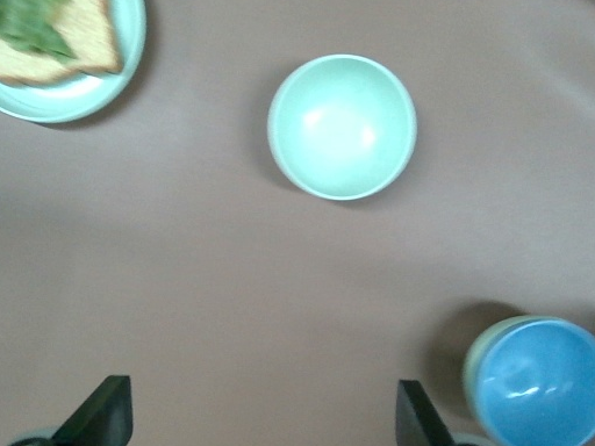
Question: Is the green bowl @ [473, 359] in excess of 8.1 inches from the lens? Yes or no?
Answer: Yes

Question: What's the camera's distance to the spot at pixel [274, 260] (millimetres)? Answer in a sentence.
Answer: From the lens, the spot at pixel [274, 260] is about 485 millimetres away.

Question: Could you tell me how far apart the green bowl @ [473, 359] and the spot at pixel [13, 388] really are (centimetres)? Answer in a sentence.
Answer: The real-world distance between the green bowl @ [473, 359] and the spot at pixel [13, 388] is approximately 49.5 centimetres.

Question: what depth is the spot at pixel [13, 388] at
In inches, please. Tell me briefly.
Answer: The depth of the spot at pixel [13, 388] is 19.2 inches.

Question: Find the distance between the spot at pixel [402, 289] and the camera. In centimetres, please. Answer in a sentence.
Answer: The distance from the camera to the spot at pixel [402, 289] is 48.9 centimetres.

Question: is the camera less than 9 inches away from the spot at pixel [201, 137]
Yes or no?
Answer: No

